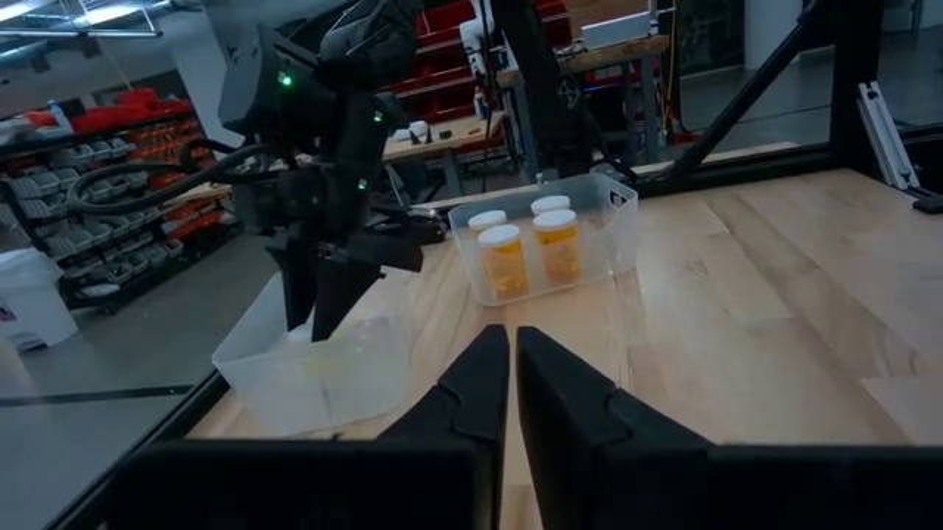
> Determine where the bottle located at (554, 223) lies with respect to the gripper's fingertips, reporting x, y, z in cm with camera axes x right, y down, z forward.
(7.5, -6.8, 39.7)
